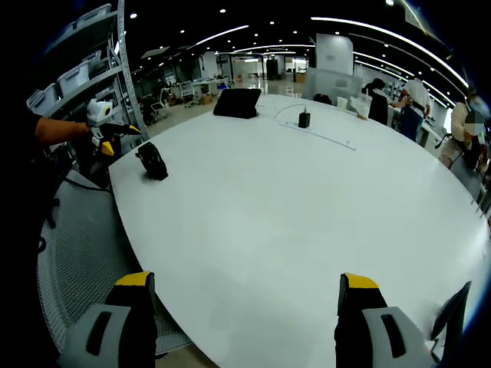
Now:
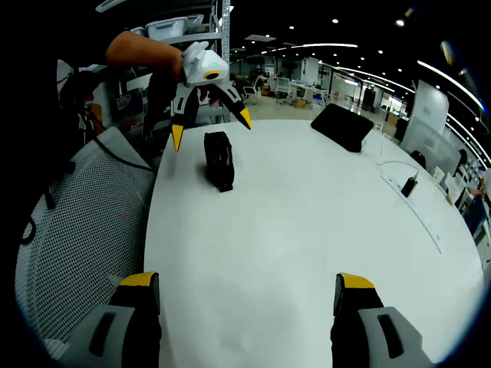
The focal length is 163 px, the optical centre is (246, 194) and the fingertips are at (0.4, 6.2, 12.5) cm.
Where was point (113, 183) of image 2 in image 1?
[88, 204]
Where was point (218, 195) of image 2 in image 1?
[161, 183]
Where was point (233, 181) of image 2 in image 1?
[166, 170]
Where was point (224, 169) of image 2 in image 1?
[158, 165]
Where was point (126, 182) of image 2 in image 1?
[96, 202]
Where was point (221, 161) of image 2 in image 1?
[154, 159]
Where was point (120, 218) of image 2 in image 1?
[102, 226]
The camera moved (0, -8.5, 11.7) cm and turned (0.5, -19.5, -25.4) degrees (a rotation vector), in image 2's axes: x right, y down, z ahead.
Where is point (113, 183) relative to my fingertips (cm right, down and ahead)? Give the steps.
Same point in image 1: (88, 204)
Lens distortion: too large to triangulate
Depth ~ 20.9 cm
Right of the camera ~ -22.6 cm
Down from the camera ~ -1.9 cm
Offset = (right, down, depth) - fingertips = (-22.6, -1.9, 20.9) - (0.4, 6.2, 12.5) = (-23.0, -8.1, 8.4) cm
Is that point where the fingertips would close? no
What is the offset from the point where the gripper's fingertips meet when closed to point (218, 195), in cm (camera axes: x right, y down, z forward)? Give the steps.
Same point in image 1: (161, 183)
Lens distortion: too large to triangulate
Depth ~ 27.9 cm
Right of the camera = (x - centre x) * depth / focal length = (218 - 246) * 27.9 / 163 = -4.8 cm
Down from the camera = (y - centre y) * depth / focal length = (195 - 194) * 27.9 / 163 = 0.2 cm
Offset = (right, down, depth) - fingertips = (-4.8, 0.2, 27.9) - (0.4, 6.2, 12.5) = (-5.2, -6.0, 15.4) cm
Is that point where the fingertips would close? no
